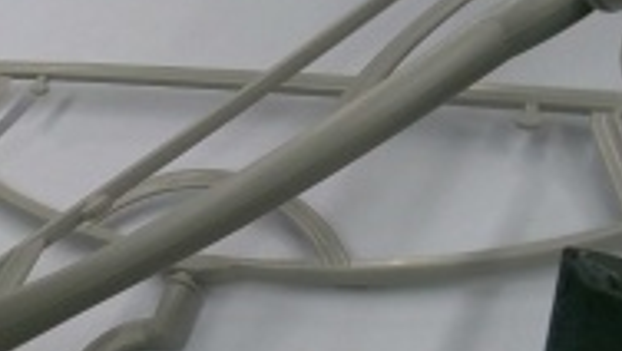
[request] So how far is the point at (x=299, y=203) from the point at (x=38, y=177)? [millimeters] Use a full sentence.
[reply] distance from the point at (x=299, y=203) to the point at (x=38, y=177) is roughly 135mm
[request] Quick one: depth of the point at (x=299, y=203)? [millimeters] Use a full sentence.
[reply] The range from the camera to the point at (x=299, y=203) is 292mm.
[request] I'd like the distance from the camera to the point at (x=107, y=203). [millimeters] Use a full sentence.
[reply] The distance from the camera to the point at (x=107, y=203) comes out to 301mm.
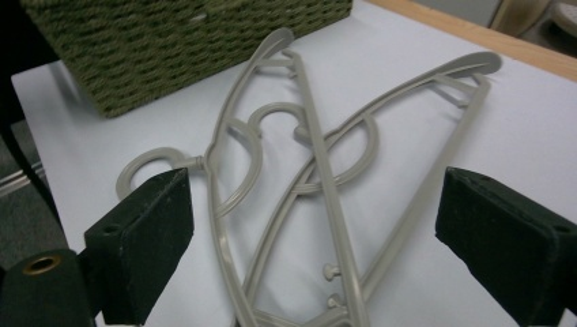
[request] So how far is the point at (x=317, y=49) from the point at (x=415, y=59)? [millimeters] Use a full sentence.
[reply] distance from the point at (x=317, y=49) to the point at (x=415, y=59) is roughly 125mm
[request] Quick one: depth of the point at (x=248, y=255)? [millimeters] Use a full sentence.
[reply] The range from the camera to the point at (x=248, y=255) is 218mm.
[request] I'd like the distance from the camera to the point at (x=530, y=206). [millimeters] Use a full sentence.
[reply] The distance from the camera to the point at (x=530, y=206) comes out to 71mm.
